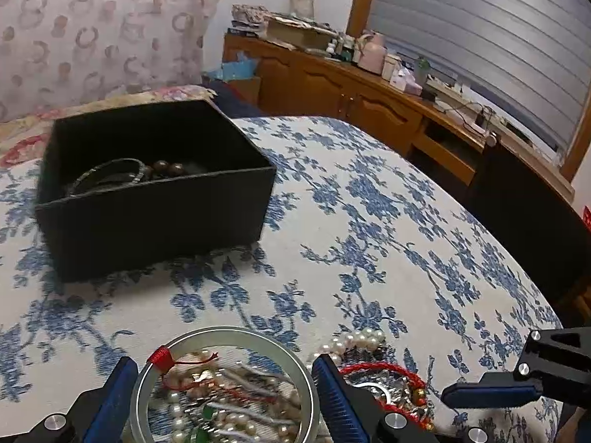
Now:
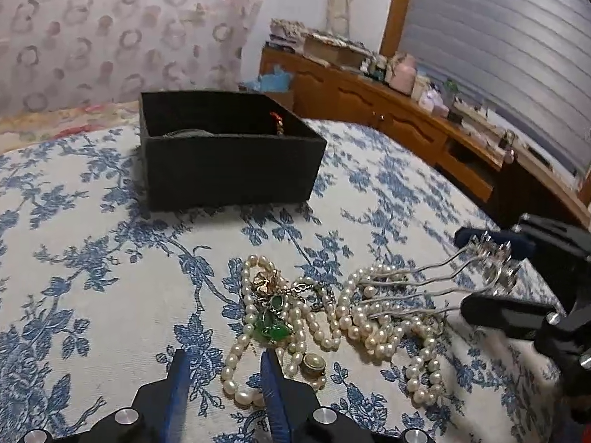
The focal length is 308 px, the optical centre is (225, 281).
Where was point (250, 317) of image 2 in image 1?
[178, 434]
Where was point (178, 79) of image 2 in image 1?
[139, 74]
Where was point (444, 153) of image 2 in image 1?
[419, 134]
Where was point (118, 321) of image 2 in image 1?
hidden
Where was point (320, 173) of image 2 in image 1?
[277, 194]
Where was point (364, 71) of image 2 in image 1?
[331, 52]
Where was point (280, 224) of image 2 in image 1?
[221, 284]
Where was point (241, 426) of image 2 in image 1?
out of view
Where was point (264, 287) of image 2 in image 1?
[195, 389]
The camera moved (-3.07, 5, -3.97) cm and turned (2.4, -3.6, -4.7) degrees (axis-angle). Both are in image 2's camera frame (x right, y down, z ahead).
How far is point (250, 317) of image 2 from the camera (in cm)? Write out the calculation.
Same point in image 1: (178, 434)
Lens distortion: too large to triangulate
Depth by eye ≈ 15.5 cm
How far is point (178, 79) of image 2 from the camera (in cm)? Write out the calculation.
Same point in image 1: (139, 74)
Lens distortion: too large to triangulate
Depth by eye ≈ 174.2 cm
